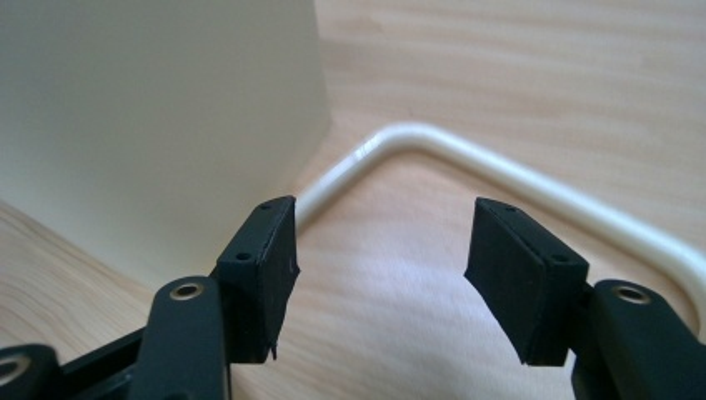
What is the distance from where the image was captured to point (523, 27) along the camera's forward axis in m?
0.26

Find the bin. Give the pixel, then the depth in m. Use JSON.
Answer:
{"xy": [159, 117], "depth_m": 0.111}

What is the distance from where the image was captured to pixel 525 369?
0.426 ft

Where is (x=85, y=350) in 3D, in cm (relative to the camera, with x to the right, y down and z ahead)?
(-11.3, 6.4, 15.3)

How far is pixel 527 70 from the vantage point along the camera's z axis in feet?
0.75

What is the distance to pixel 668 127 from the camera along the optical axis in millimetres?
188

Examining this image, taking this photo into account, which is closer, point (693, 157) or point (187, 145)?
point (187, 145)

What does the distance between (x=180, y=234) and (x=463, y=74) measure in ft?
0.63

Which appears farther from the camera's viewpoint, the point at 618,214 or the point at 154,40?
the point at 618,214

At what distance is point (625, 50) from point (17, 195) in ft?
1.02

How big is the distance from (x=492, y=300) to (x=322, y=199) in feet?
0.35

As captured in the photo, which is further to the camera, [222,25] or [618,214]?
[618,214]

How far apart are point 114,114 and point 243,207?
73 millimetres

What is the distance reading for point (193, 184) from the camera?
0.436 ft

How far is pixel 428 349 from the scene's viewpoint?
13.8cm

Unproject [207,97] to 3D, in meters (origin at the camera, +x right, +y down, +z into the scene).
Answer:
(-0.050, -0.035, 0.125)

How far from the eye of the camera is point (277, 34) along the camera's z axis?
146mm

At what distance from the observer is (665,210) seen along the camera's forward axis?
0.16 metres
